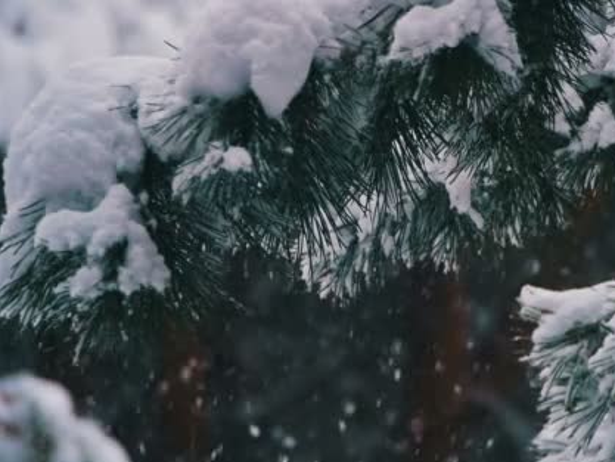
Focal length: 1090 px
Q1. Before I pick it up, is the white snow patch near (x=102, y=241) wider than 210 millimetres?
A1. no

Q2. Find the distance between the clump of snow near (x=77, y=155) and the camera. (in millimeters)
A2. 891 millimetres

